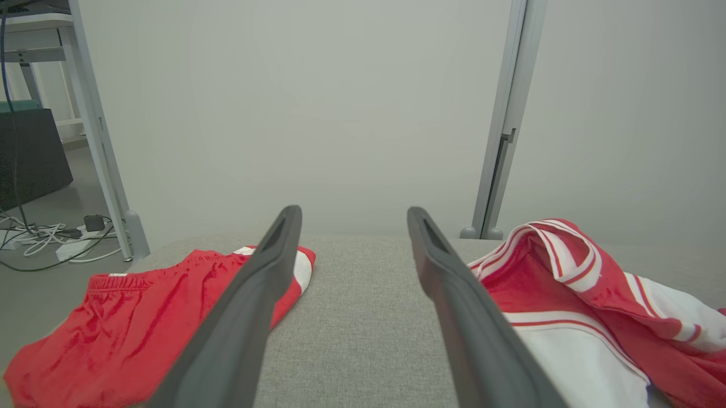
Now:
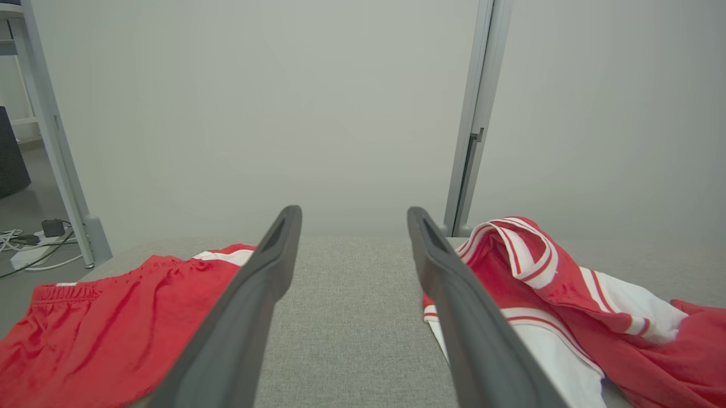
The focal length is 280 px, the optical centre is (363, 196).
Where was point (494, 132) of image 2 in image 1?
[527, 133]
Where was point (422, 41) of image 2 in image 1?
[452, 41]
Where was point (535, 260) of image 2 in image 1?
[578, 264]
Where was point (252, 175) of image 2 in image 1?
[282, 175]
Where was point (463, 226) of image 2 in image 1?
[492, 229]
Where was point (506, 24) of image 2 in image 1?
[540, 22]
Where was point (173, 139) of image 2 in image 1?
[209, 139]
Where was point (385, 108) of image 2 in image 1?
[414, 109]
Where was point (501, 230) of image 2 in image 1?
[541, 232]
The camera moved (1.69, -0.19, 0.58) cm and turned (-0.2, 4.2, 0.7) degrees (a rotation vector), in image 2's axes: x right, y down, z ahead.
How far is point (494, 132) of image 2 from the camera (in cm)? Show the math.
In image 1: (527, 133)
Lens distortion: small
With the camera's turn undone = (527, 133) rotated by (0.2, -4.2, -0.7) degrees = (500, 133)
Disparity in x = 500 - 494 = 6 px, too small to triangulate
Depth ~ 67.5 cm
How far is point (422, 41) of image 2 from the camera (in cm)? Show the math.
In image 1: (452, 41)
Lens distortion: small
With the camera's turn undone = (452, 41) rotated by (0.2, -4.2, -0.7) degrees = (428, 42)
Disparity in x = 428 - 422 = 6 px, too small to triangulate
Depth ~ 60.0 cm
